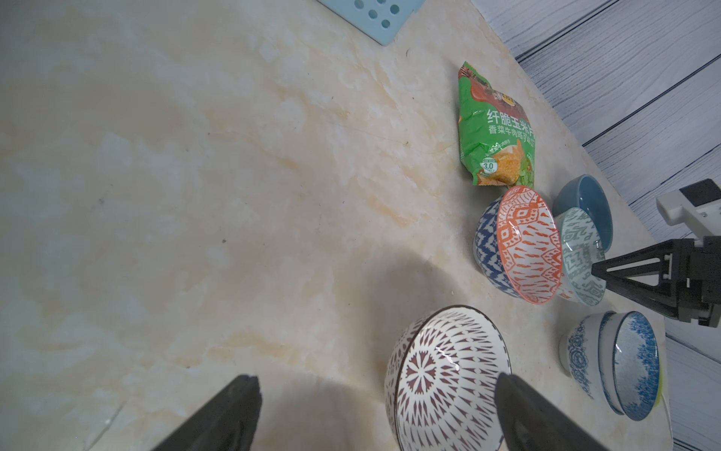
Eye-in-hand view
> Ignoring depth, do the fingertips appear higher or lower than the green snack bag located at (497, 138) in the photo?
Lower
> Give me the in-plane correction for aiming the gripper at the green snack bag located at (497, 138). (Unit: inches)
Right: 6 inches and up: 2 inches
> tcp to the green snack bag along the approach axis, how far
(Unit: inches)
9 inches
